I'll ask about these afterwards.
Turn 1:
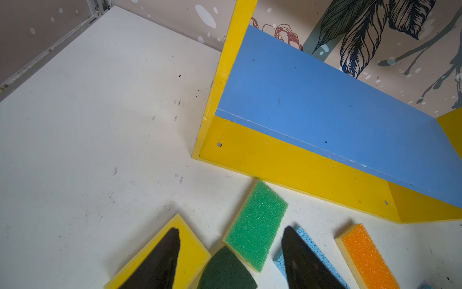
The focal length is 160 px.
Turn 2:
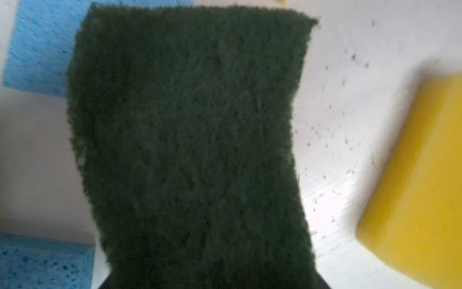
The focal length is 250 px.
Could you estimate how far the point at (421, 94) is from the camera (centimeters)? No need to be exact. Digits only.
17
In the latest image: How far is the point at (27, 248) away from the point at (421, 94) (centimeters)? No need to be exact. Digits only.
27
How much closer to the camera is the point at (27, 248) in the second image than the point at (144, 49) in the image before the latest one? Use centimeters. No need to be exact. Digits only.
22
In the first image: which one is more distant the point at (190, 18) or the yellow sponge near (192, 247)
point at (190, 18)
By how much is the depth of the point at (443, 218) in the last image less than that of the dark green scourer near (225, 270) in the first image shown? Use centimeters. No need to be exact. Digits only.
7
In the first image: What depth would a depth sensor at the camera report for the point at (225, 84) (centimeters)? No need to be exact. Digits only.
15
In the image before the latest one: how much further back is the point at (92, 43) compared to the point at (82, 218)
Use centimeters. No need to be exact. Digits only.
13
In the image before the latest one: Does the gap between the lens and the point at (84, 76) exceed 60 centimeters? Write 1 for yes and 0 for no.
0
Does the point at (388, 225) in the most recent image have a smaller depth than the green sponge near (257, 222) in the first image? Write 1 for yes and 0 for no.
1
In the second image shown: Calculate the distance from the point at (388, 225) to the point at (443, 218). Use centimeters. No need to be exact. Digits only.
3
